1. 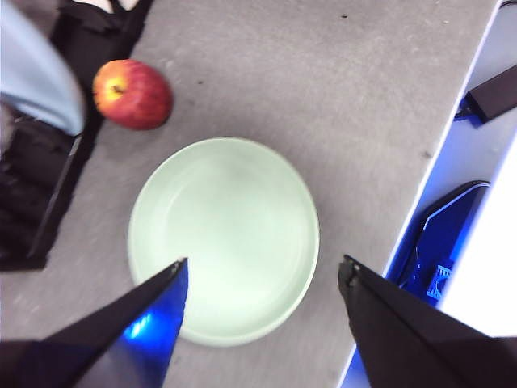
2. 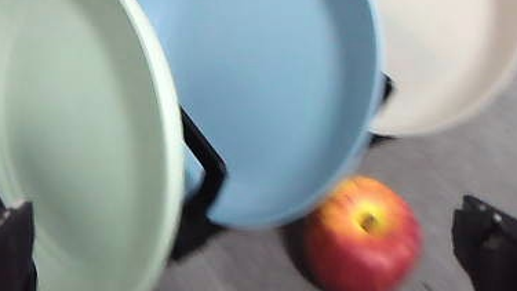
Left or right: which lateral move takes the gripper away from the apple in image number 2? left
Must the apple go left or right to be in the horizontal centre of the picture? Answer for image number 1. right
